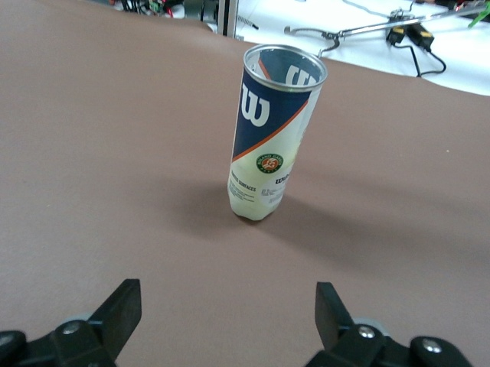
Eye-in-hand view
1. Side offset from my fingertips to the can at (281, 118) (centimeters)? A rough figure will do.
4 cm to the right
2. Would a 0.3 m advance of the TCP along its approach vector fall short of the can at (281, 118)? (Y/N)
N
